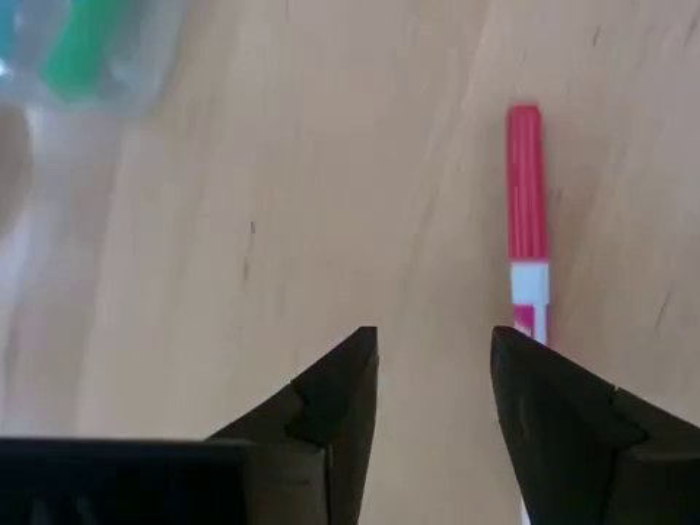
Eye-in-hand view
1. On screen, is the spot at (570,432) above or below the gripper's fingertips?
below
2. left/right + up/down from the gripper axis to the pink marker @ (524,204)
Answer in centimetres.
3.4 centimeters right, 2.5 centimeters up
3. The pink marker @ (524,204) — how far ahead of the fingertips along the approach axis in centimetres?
4.3 centimeters
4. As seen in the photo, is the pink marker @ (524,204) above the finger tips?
yes
